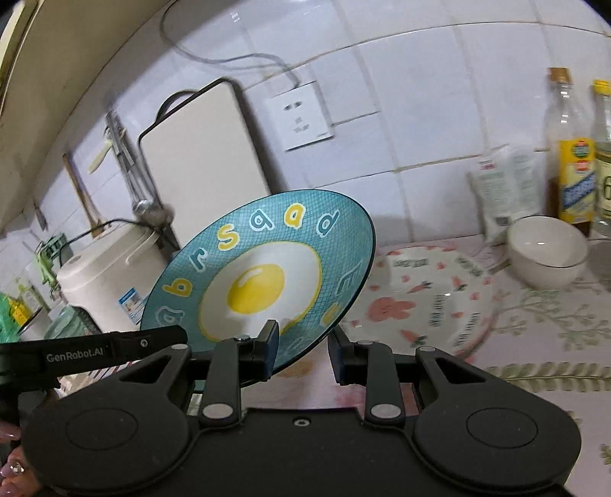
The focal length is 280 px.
Looking at the surface at (331, 52) and the surface at (478, 213), the camera sits closer to the surface at (331, 52).
In this photo, of the surface at (332, 54) and the surface at (461, 340), the more distant one is the surface at (332, 54).
From where the picture was taken, the surface at (436, 368) is about 74 mm away.
In this image, the depth of the surface at (448, 131) is roughly 338 mm.
The estimated depth of the surface at (524, 338) from the camera is 223 mm.
Measured in 3D, the distance from the surface at (436, 368) to the surface at (461, 340) is 213 mm.
